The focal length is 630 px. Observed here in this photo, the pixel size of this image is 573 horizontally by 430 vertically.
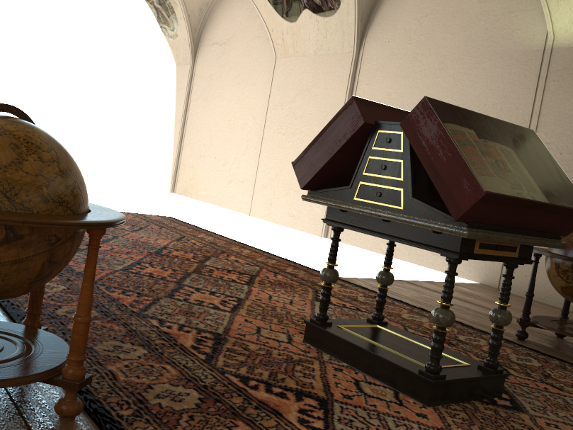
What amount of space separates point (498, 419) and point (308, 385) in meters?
1.23

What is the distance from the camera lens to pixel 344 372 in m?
4.42

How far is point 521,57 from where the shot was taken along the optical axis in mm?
10580

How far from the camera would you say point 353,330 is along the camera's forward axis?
16.3 feet

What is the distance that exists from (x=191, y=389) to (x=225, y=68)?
1589cm

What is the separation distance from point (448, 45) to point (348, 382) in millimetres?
9182

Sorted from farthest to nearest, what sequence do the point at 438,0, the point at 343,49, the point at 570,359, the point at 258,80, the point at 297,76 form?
1. the point at 258,80
2. the point at 297,76
3. the point at 343,49
4. the point at 438,0
5. the point at 570,359

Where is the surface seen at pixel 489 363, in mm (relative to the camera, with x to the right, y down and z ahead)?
(1429, 1044, 4430)

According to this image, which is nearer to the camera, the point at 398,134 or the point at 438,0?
the point at 398,134

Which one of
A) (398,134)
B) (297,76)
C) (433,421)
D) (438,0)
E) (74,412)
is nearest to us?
(74,412)

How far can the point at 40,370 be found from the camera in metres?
2.95

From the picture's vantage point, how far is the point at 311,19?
14.7m

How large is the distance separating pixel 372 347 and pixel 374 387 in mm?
377

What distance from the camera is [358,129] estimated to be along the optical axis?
176 inches

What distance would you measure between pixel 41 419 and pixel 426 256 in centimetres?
963

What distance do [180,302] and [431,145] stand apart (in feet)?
9.32

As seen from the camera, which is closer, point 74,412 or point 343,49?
point 74,412

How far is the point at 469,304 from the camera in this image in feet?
27.5

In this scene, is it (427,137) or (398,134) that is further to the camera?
(398,134)

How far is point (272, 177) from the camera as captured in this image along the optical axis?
628 inches

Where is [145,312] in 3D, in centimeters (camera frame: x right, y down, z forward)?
(-114, 79, 510)

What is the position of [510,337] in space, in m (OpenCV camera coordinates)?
(2.40, 1.32, 6.74)

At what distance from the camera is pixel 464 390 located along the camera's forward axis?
4.21m
